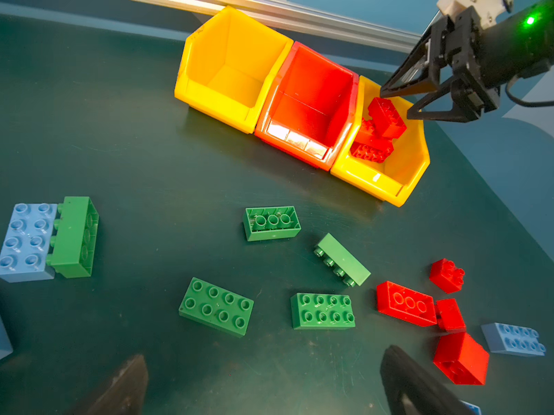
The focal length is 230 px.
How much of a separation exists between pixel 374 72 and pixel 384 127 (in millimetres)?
383

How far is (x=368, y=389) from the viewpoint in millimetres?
235

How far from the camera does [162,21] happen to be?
1.376 feet

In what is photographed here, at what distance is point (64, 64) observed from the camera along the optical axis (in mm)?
320

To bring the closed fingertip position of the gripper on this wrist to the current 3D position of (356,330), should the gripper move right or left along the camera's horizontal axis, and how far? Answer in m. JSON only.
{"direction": "right", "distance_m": 0.099}

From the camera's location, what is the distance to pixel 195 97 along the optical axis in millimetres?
318

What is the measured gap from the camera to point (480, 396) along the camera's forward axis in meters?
0.28

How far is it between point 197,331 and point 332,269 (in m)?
0.17

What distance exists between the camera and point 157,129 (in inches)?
12.42

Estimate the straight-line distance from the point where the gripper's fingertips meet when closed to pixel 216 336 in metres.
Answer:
0.14

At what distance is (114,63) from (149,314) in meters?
0.36

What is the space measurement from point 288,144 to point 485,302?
1.198ft

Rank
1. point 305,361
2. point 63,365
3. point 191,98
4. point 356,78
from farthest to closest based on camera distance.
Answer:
point 356,78
point 191,98
point 305,361
point 63,365

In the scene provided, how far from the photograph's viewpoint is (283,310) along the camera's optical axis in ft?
0.81

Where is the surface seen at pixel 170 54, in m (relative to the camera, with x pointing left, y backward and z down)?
(0.186, -0.412, -0.245)

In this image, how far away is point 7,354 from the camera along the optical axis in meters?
0.15

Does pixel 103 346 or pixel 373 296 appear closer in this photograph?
pixel 103 346

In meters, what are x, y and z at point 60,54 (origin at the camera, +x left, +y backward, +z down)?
(0.308, -0.326, -0.203)

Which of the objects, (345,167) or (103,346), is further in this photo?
(345,167)

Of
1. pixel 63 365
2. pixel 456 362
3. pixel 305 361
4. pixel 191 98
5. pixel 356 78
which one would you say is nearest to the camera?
pixel 63 365

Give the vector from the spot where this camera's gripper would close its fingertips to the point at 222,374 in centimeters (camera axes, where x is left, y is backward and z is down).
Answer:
(4.1, -10.7, 8.1)

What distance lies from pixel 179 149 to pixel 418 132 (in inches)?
14.20

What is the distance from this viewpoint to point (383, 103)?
39.0cm

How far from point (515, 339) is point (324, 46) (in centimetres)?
60.8

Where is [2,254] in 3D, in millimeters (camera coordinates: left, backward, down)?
(222, -169, 34)

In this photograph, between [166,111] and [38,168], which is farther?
[166,111]

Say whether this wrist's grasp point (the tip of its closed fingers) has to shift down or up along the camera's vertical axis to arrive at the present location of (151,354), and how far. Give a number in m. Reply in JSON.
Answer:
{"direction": "down", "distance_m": 0.060}
